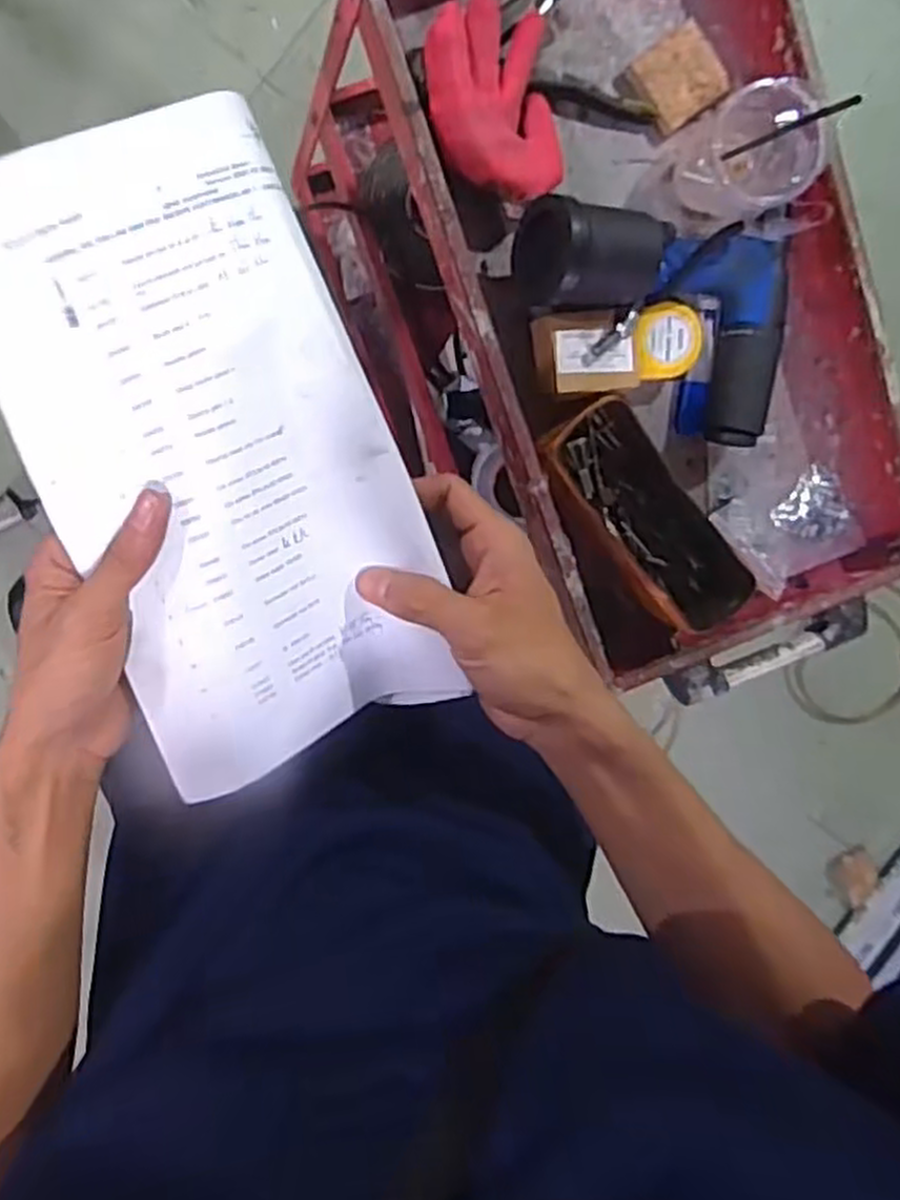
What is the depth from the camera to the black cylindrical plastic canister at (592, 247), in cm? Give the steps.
Edges: (513, 240), (674, 240)
Actual span across the view ≈ 13.7 cm
Apparent span = 674 − 513 = 161 px
Focal length ≈ 820 px
Depth = focal length × actual span ÷ apparent span = 820 × 13.7 ÷ 161 = 69.8 cm
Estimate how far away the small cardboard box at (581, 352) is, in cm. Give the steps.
Edges: (533, 356), (635, 356)
Actual span across the view ≈ 9.0 cm
Apparent span = 635 − 533 = 102 px
Depth = focal length × actual span ÷ apparent span = 820 × 9.0 ÷ 102 = 72.4 cm
